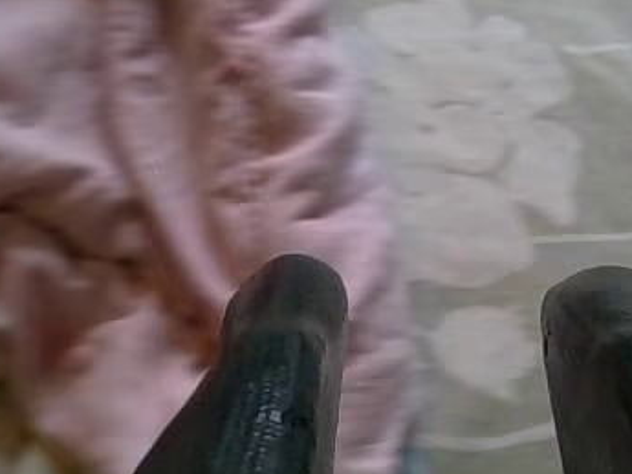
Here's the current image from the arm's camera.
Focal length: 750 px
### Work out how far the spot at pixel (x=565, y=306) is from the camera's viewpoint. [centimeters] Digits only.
9.4

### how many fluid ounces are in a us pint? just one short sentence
there are 16 us fluid ounces in a us pint.

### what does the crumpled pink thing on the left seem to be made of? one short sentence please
it seems to be made of soft cloth.

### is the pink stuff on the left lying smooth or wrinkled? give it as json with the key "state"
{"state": "wrinkled"}

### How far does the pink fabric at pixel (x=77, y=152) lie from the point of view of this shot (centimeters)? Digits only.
18.0

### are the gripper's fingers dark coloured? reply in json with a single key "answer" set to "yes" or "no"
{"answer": "yes"}

